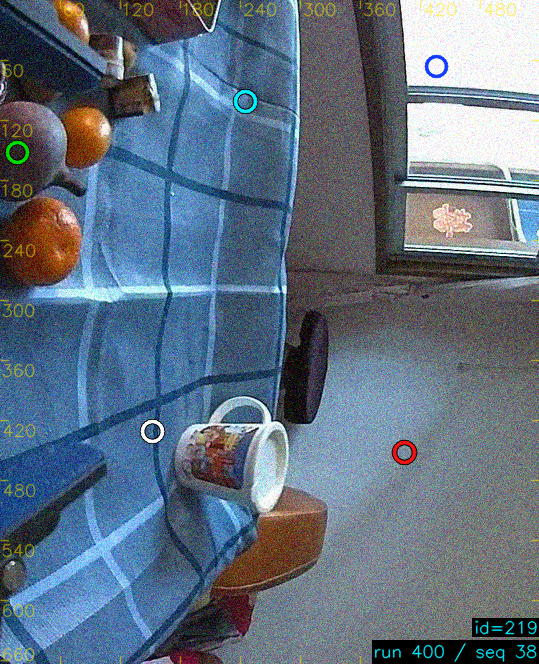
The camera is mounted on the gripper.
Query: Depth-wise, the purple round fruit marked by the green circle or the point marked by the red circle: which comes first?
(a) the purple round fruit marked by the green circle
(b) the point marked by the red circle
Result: (a) the purple round fruit marked by the green circle
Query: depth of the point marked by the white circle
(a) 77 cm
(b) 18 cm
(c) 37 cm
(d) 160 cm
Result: (c) 37 cm
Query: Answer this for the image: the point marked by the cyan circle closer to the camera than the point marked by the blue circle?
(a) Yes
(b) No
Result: (a) Yes
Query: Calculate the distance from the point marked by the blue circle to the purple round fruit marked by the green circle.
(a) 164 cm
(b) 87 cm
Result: (a) 164 cm
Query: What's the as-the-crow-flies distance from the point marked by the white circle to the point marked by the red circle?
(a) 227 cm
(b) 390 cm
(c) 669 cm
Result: (a) 227 cm
